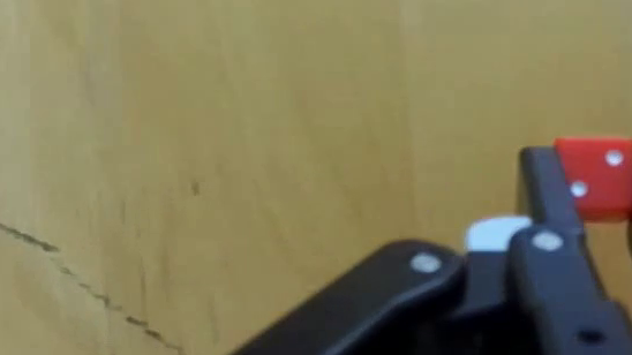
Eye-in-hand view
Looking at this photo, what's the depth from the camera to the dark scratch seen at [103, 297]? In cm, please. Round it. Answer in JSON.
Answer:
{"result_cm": 22}
